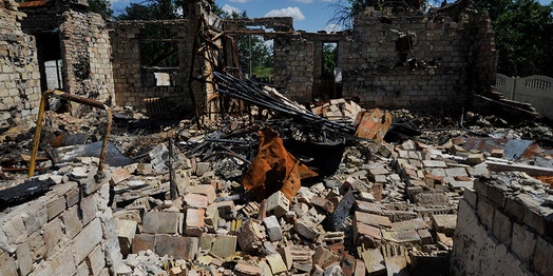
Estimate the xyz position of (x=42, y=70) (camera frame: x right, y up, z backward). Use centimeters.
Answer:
(-1130, 329, -1602)

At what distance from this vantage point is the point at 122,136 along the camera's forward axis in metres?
10.3

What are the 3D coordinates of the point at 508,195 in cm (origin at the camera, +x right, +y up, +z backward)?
(195, -49, -297)

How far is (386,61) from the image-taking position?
45.8 ft

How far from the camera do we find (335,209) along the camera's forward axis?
537cm

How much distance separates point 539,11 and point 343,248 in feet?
73.4

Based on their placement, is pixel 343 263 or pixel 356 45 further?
pixel 356 45

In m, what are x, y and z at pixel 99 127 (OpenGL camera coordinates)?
(-5.77, 0.33, -10.88)

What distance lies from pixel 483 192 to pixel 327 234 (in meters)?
2.21

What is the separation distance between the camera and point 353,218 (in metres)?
5.21

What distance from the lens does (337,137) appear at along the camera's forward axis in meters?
8.04

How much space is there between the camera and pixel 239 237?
4.51 m

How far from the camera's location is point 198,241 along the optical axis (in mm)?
4371

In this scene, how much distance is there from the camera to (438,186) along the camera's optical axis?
6462 millimetres

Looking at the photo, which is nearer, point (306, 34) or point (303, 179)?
point (303, 179)

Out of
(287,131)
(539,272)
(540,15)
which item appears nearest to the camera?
(539,272)

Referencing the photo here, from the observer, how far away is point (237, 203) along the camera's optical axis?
5.69 metres

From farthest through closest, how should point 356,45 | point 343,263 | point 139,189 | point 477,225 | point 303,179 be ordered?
1. point 356,45
2. point 303,179
3. point 139,189
4. point 343,263
5. point 477,225

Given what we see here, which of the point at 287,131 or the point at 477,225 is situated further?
the point at 287,131

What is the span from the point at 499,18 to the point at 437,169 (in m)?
17.9

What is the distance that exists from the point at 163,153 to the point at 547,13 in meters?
22.3

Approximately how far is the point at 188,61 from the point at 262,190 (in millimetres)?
9514

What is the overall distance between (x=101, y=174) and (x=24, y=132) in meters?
8.63
